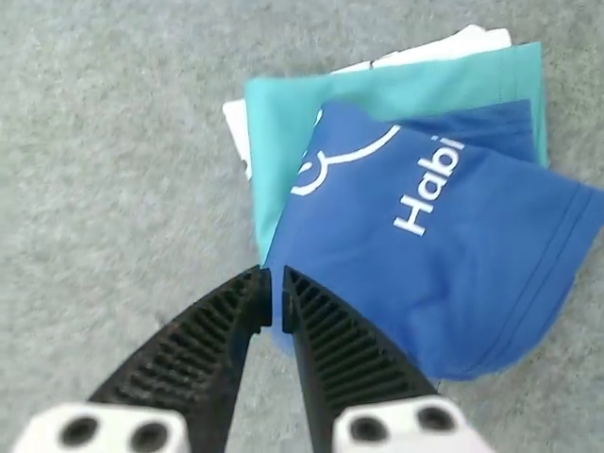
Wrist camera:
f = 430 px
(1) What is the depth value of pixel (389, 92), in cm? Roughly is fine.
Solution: 25 centimeters
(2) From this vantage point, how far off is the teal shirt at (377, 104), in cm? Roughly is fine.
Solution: 25 centimeters
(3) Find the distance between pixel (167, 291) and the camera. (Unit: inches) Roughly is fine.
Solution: 11 inches
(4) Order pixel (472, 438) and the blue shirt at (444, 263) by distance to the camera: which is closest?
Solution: Pixel (472, 438)
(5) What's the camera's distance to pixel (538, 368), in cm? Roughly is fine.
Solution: 28 centimeters
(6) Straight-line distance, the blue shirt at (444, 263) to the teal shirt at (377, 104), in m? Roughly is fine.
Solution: 0.10 meters
